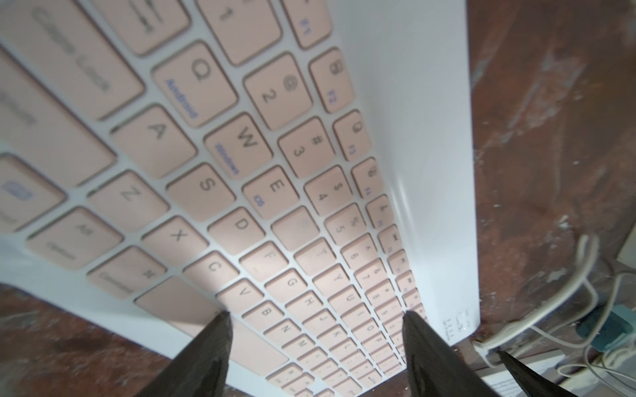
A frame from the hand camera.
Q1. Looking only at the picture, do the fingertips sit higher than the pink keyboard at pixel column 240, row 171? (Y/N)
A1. N

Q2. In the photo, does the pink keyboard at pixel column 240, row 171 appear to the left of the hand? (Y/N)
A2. Y

